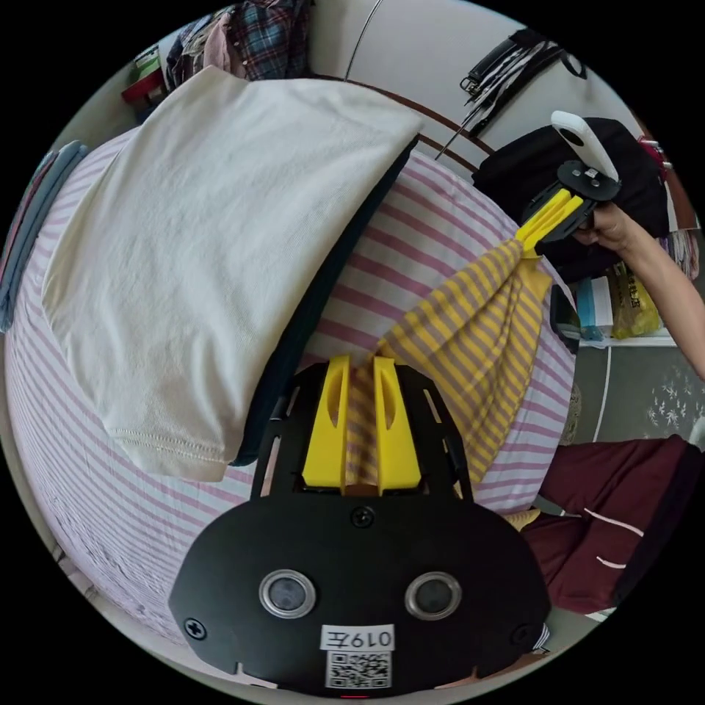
How far back from point x=194, y=278 is point x=377, y=349 along the optical axis (inches)? -> Close to 3.0 inches.
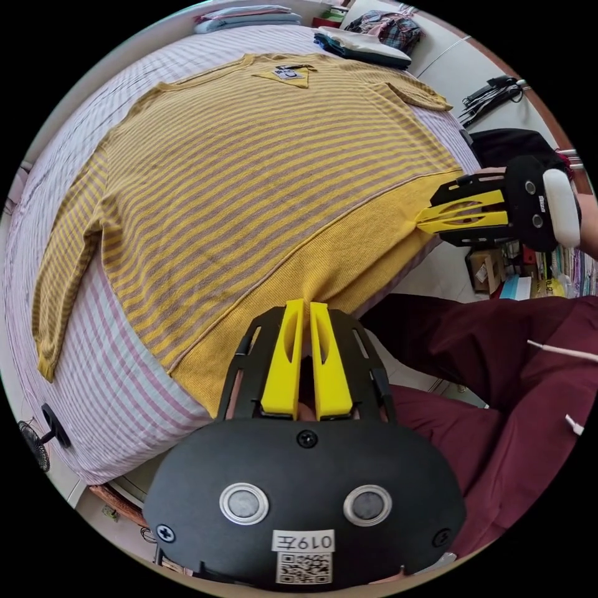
How far back from point x=167, y=270 is point x=449, y=282 along the optical axis (inches)? -> Close to 26.5 inches.
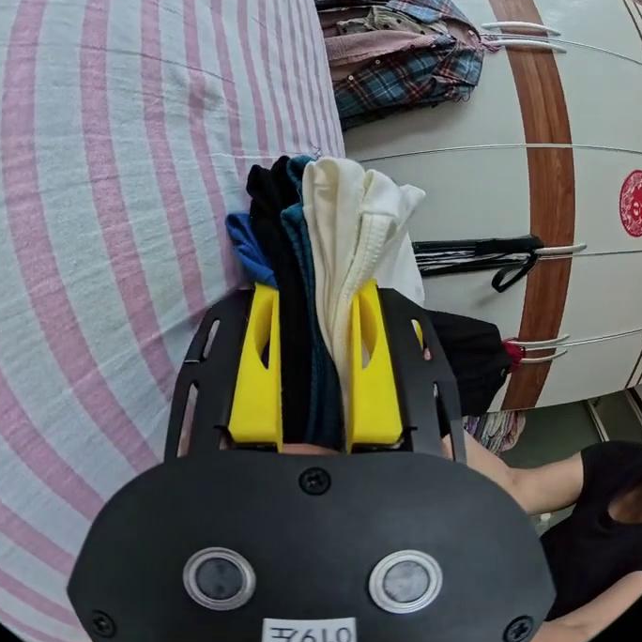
How far back from point x=160, y=69 is point x=292, y=122 along the optical axis (inches)? -> Close to 4.8 inches.
